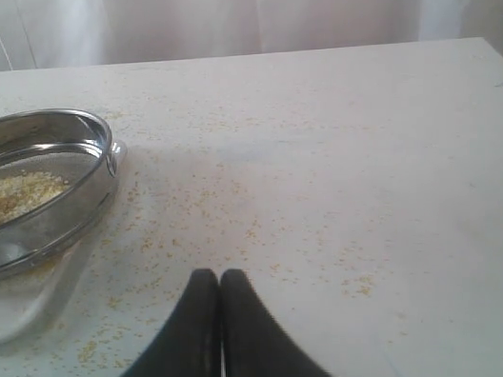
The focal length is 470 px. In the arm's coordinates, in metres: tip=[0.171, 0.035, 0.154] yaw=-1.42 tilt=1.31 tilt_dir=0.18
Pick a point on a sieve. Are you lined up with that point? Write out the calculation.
Sieve: at (30, 125)
Going straight down, the gripper lands: below the picture
Offset right in the picture ≈ -0.203 m
Offset up in the picture ≈ 0.366 m
Picture right, in the arm's axes = (cos(yaw), sin(yaw)) = (cos(-1.42), sin(-1.42)) = (0.150, -0.989)
Picture up, in the arm's axes = (-sin(yaw), cos(yaw)) = (0.989, 0.150)
Move = offset right × picture right + offset up × picture up = -0.203 × (0.150, -0.989) + 0.366 × (0.989, 0.150) = (0.332, 0.256) m
Goal = tip + move = (0.171, 0.035) + (0.332, 0.256) = (0.503, 0.291) m
Length of the move = √(0.332² + 0.256²) = 0.419 m
Lined up (within 0.02 m)? 0.419 ≥ 0.02, so no
